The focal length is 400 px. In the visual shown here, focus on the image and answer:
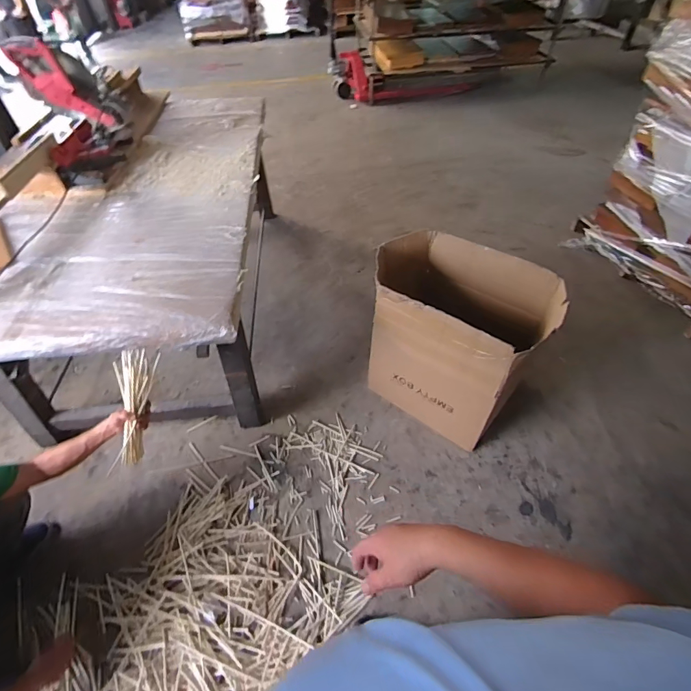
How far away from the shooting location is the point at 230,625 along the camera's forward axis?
1.33 meters

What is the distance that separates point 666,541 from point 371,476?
1.04m

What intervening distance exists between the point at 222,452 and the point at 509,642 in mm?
1599

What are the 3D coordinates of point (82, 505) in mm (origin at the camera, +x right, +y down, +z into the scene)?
(-1065, 639, 1639)

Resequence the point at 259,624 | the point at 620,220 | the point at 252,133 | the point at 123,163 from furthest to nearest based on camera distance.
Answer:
the point at 620,220
the point at 252,133
the point at 123,163
the point at 259,624

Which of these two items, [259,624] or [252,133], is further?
[252,133]

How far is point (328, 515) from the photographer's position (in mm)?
1546

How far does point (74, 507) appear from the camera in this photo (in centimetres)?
163.1

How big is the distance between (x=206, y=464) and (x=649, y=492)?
1.72m

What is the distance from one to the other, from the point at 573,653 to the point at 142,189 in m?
1.90

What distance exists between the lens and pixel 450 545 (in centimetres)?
47.7

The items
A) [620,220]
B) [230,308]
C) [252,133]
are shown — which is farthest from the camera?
[620,220]

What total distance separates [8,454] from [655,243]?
3298 mm

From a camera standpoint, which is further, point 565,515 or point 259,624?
point 565,515

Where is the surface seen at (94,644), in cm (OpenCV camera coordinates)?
(-80.9, 95.4, 133.6)

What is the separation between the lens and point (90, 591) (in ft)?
4.64

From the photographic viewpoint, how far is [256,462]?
65.77 inches

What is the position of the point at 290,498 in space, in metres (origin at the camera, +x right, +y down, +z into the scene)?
(-0.216, 0.587, 1.586)

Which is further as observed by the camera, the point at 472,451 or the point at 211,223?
the point at 472,451

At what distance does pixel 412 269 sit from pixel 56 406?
5.519ft

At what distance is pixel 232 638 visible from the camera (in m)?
1.31

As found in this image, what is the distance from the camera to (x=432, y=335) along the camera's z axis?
1396 mm

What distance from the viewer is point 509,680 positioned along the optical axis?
223 mm
